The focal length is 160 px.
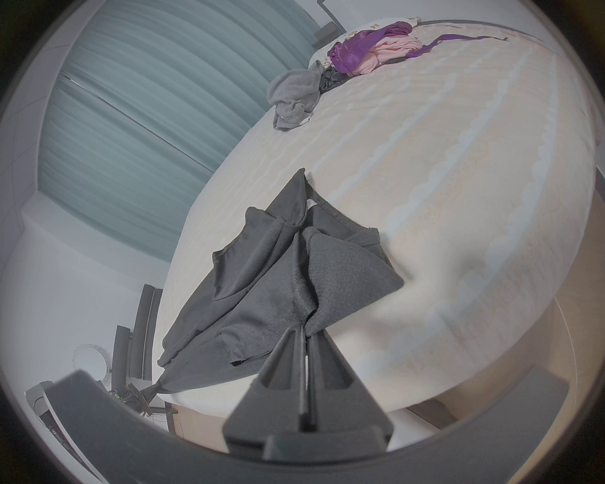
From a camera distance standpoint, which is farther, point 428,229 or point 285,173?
point 285,173

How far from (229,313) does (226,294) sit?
2.7cm

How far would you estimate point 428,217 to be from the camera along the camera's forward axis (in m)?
0.106

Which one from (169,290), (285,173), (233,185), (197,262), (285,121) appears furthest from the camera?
(169,290)

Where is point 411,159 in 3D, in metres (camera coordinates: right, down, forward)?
(0.110, -0.083, 0.134)

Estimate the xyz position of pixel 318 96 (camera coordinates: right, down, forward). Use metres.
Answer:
(0.048, -0.428, 0.381)

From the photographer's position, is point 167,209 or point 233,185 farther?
point 167,209

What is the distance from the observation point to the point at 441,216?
0.099 meters

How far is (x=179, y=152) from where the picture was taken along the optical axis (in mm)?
1197

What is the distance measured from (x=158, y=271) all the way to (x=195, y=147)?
182.5 cm

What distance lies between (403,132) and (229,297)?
30.6 cm

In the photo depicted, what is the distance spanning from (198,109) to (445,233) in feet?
5.775

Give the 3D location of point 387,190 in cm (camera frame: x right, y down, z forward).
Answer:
(8.1, -4.9, 14.1)

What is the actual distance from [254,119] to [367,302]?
5.486 feet

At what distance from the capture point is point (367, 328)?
0.103m

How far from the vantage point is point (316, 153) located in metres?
0.248

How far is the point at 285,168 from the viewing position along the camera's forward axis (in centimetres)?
29.6

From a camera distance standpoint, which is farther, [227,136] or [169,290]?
[227,136]

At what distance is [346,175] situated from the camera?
0.185 metres

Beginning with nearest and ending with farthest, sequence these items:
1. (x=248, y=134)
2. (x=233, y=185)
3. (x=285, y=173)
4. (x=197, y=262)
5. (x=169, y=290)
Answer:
(x=285, y=173), (x=197, y=262), (x=233, y=185), (x=169, y=290), (x=248, y=134)

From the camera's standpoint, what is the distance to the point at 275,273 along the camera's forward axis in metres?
0.158

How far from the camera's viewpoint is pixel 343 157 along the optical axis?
0.662ft
